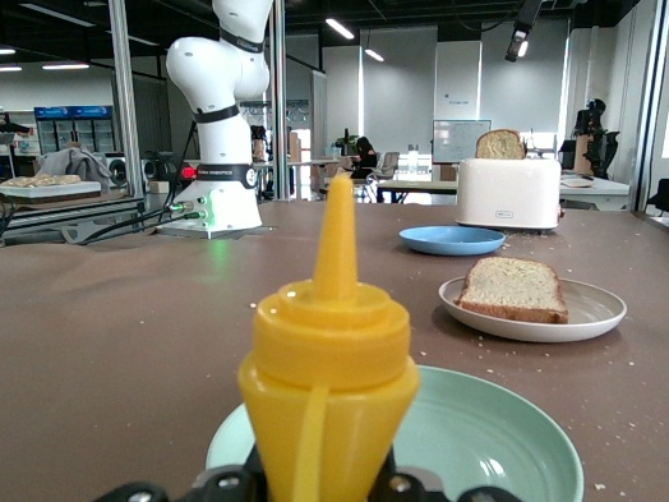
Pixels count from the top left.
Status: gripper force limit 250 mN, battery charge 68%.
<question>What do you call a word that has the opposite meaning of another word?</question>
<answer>It is called an antonym.</answer>
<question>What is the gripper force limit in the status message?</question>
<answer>The gripper force limit is 250 mN.</answer>
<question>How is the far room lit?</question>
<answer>By ceiling lights and daylight from windows</answer>
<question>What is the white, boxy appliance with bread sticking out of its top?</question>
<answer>It is a toaster.</answer>
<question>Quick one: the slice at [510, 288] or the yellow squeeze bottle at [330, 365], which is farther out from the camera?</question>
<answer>The slice</answer>
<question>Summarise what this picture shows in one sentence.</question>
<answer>A yellow squeeze bottle is in the foreground over a brown table with plates, bread and a toaster, with a white robot arm and an open workspace behind.</answer>
